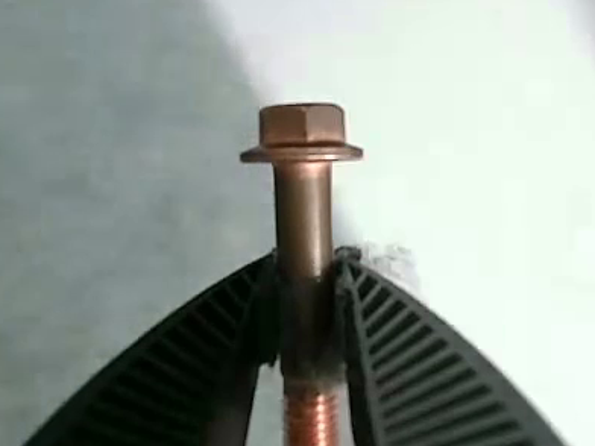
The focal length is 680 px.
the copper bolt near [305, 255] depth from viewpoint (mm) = 124
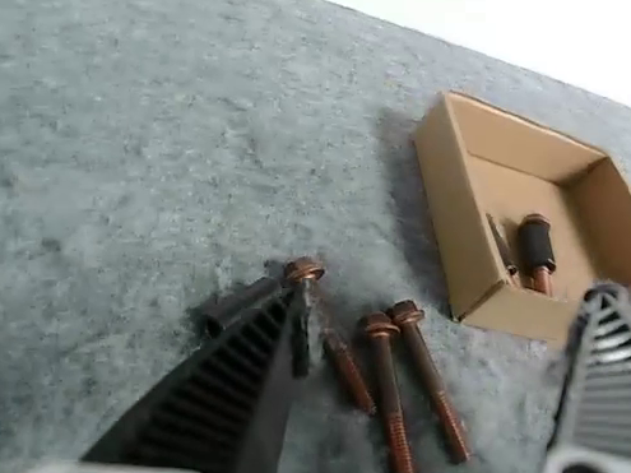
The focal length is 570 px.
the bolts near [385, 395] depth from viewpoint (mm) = 240
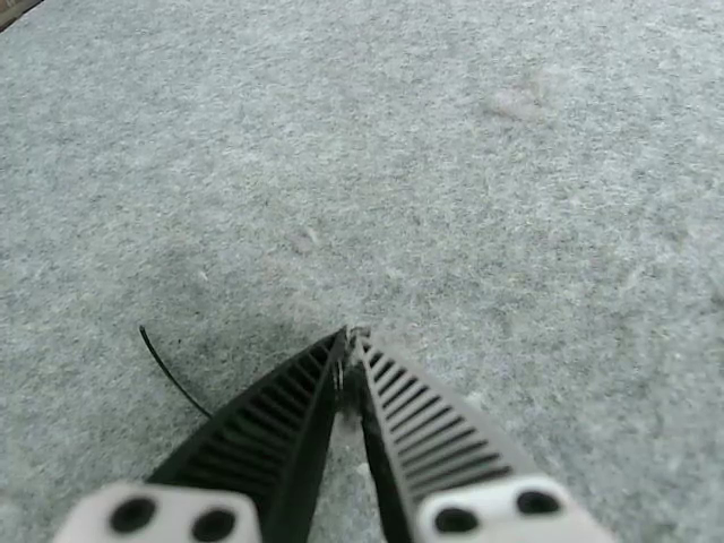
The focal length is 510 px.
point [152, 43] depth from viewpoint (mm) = 368
